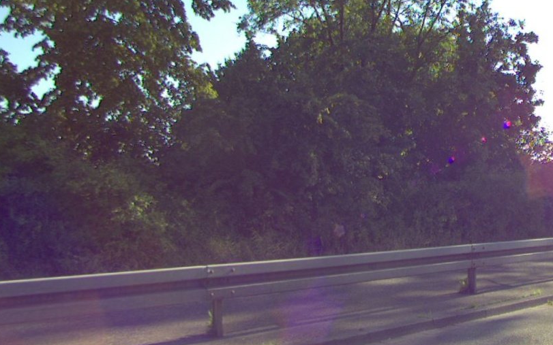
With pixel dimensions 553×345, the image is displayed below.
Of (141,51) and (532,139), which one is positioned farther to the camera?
(532,139)

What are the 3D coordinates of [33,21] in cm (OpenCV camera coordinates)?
(-513, -313, 1573)

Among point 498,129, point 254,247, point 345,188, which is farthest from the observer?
point 498,129

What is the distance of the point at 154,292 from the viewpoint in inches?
233

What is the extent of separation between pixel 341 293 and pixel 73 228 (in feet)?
12.2

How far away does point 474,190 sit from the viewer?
49.1ft

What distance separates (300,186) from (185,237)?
8.26 feet

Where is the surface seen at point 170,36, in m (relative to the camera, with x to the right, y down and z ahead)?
(-2.43, -3.11, 16.82)

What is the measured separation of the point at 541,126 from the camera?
2213 cm

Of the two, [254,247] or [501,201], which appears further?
[501,201]

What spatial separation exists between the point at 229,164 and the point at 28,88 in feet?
20.5

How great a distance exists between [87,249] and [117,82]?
19.4 feet

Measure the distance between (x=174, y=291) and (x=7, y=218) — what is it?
4.06 m

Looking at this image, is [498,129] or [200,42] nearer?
[200,42]

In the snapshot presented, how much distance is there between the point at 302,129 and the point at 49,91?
5.58 meters

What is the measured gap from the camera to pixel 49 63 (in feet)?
51.2

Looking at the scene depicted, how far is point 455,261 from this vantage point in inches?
330

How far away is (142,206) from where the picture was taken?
10.4 m

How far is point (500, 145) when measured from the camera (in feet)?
72.7

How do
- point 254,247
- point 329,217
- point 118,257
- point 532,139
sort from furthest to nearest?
1. point 532,139
2. point 329,217
3. point 254,247
4. point 118,257

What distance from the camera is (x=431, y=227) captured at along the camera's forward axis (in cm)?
1377

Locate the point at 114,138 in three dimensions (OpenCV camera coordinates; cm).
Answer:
(-314, -64, 1418)

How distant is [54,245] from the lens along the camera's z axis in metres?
9.30
